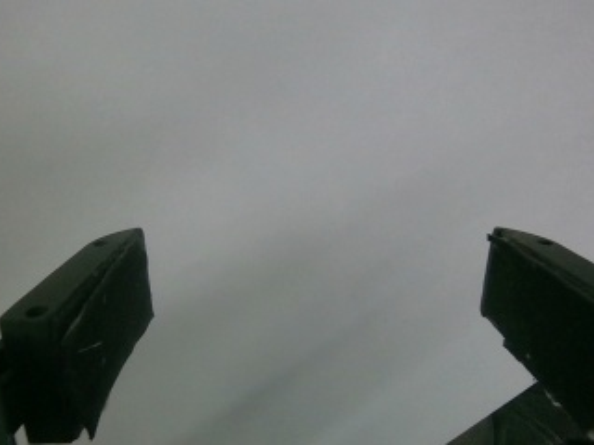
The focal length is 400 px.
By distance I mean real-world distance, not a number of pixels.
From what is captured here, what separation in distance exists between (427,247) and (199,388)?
0.461 ft

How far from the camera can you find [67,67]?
0.566ft

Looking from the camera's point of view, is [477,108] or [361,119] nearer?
[361,119]

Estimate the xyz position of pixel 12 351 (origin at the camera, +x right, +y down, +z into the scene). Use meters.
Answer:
(-0.044, 0.020, 0.059)

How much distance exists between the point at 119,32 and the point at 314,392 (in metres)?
0.198

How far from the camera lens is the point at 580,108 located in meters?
0.258

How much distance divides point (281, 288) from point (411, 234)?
0.256 feet

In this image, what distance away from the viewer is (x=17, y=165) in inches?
6.56

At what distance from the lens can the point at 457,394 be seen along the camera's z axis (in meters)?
0.233

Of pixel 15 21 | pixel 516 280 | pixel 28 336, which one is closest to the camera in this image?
pixel 28 336

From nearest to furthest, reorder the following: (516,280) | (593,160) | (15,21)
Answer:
(516,280) < (15,21) < (593,160)

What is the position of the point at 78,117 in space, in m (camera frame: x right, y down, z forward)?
(-0.097, -0.047, 0.174)

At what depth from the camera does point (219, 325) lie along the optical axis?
0.193 metres

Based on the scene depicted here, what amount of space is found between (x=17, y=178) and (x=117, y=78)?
0.062 meters

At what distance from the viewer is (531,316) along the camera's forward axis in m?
0.083

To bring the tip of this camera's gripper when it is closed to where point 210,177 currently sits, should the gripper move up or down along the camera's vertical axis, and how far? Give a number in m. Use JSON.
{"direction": "up", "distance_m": 0.029}

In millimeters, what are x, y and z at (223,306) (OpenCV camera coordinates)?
(-36, 41, 193)

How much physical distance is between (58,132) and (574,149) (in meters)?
0.290

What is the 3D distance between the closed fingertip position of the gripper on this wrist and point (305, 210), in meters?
0.093

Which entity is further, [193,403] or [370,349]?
[370,349]

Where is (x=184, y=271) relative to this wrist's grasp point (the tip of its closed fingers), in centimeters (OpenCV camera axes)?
(-5.7, 1.6, 7.4)

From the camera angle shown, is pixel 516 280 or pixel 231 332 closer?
pixel 516 280

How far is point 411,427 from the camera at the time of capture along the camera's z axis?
0.224 m

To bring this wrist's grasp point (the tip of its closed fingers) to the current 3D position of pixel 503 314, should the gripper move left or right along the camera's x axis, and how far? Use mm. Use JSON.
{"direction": "right", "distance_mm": 42}

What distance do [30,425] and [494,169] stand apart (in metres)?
0.245

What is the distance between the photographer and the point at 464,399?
235 millimetres

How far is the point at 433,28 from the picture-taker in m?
0.227
